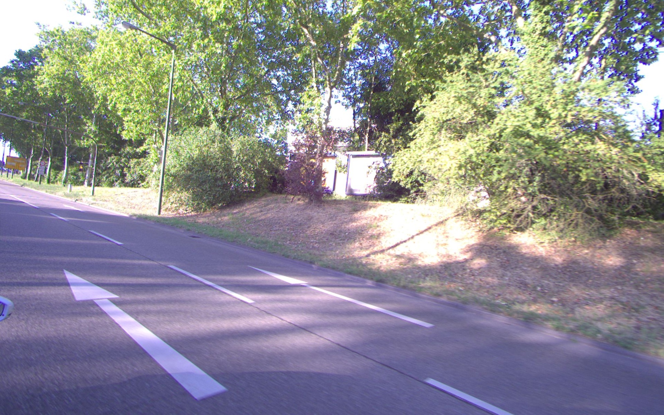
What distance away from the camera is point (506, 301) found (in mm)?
7574

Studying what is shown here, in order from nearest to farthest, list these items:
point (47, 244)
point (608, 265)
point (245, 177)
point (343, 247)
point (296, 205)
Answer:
point (47, 244) < point (608, 265) < point (343, 247) < point (296, 205) < point (245, 177)

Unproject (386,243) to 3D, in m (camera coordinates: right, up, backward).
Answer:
(1.94, -0.93, -12.43)

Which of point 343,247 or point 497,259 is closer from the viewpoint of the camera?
point 497,259

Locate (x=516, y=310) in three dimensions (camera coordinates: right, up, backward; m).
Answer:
(3.67, -1.80, -6.85)

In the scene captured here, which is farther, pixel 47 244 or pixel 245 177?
pixel 245 177

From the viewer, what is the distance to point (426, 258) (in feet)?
35.3

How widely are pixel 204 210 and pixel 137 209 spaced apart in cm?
638

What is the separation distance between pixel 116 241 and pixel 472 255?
34.5 feet

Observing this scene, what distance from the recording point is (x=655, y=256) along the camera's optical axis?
8.93 meters

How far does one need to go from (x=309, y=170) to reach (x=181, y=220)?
26.2ft

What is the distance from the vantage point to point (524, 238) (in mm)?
10647

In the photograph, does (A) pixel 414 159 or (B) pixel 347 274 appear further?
(A) pixel 414 159

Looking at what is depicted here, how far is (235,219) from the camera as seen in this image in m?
18.6

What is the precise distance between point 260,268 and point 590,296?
7.77 m

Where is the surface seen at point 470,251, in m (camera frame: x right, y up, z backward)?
(4.29, -1.06, -10.72)

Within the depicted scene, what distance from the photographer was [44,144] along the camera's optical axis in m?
56.3

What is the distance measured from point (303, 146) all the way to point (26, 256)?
12669 mm

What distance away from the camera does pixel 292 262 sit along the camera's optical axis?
34.1 ft

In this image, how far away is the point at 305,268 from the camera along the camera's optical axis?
31.6 ft

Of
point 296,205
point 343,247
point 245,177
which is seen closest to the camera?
point 343,247

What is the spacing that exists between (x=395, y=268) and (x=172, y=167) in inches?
653

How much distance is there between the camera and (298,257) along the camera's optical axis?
10.6 m
